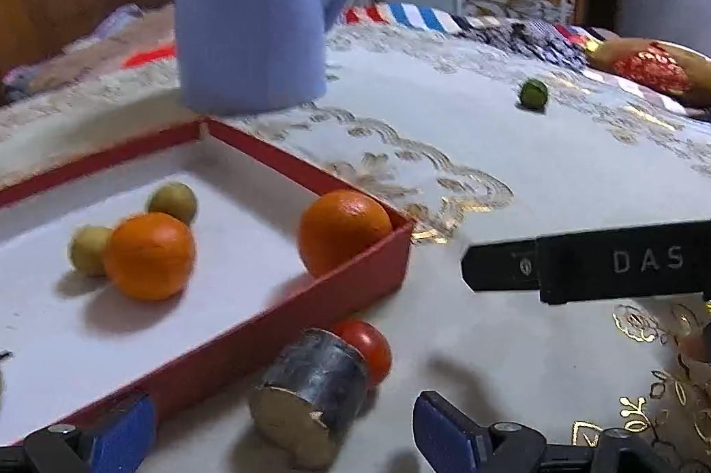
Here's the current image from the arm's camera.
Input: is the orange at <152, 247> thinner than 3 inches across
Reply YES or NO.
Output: YES
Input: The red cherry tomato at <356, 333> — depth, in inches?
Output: 7.3 inches
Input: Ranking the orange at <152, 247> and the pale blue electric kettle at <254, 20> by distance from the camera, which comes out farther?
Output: the pale blue electric kettle
